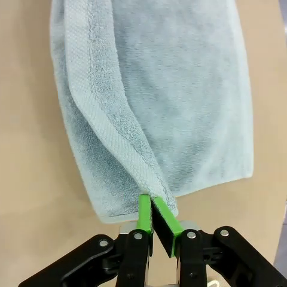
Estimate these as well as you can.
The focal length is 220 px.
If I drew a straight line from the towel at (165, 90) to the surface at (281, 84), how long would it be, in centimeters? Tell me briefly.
approx 20.4 centimetres
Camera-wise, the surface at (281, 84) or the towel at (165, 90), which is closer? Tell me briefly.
Looks like the towel at (165, 90).
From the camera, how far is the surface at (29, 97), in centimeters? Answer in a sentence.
The surface at (29, 97) sits about 19.2 centimetres away.
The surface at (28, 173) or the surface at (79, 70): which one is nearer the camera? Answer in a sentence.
The closer one is the surface at (79, 70).
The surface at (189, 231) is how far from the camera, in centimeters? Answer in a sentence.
The surface at (189, 231) sits about 10.1 centimetres away.
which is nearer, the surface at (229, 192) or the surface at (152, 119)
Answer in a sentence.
The surface at (152, 119) is in front.
